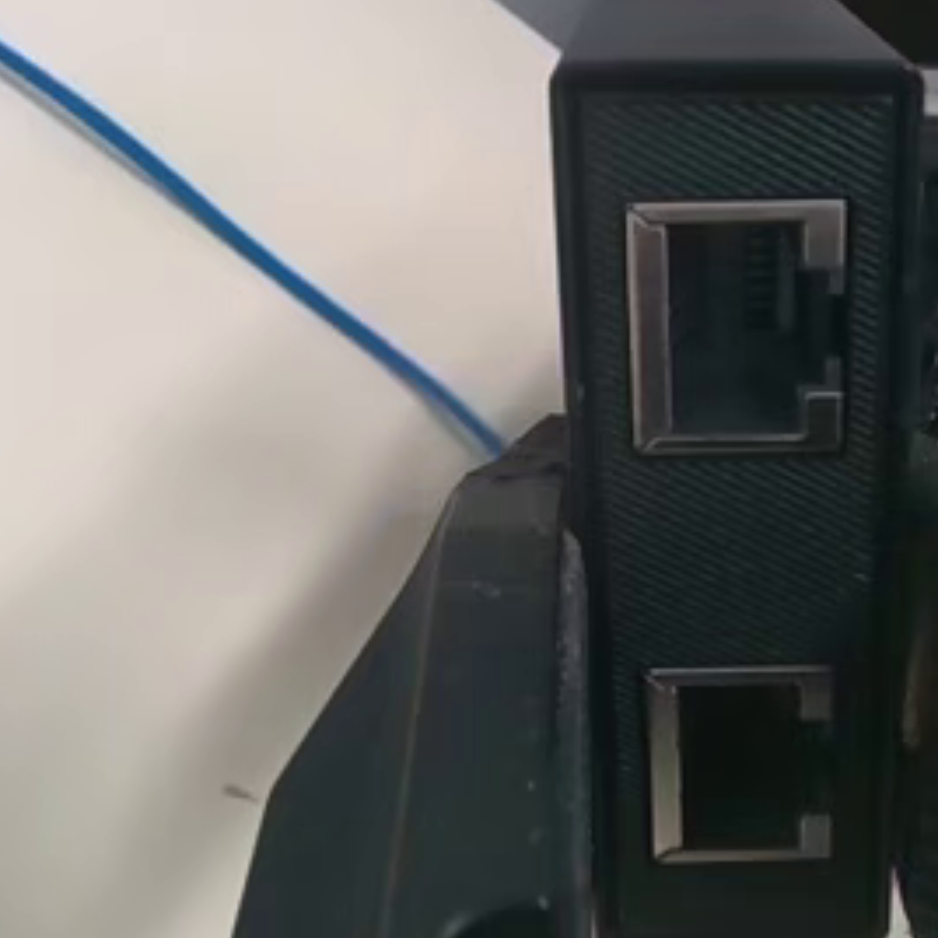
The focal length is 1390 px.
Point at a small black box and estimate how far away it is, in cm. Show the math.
Location: (743, 460)
Edge pixels: (572, 467), (901, 467)
Span in the image = 901 - 572 = 329 px
Actual span ≈ 1.9 cm
Distance = focal length × actual span / span in the image = 1390 × 1.9 / 329 = 8.0 cm
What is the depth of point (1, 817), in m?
0.228
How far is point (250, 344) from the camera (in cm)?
37.3
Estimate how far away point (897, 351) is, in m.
0.081
